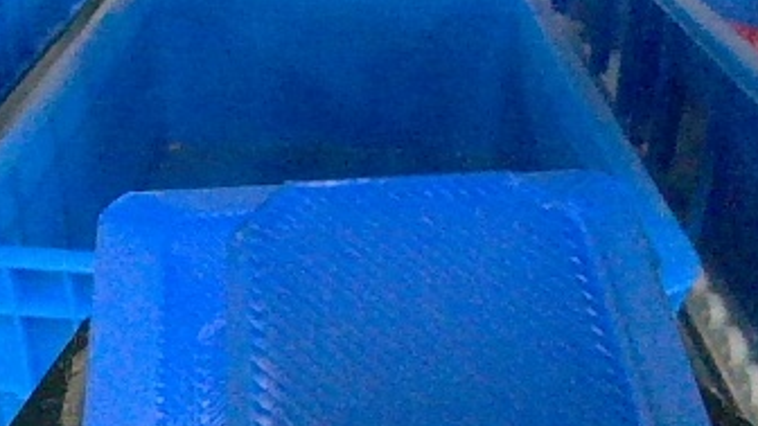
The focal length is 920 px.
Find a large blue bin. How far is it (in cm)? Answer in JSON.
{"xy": [316, 345], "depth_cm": 6.2}
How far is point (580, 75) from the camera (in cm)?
54.2
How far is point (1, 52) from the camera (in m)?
0.941
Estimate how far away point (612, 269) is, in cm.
6.7
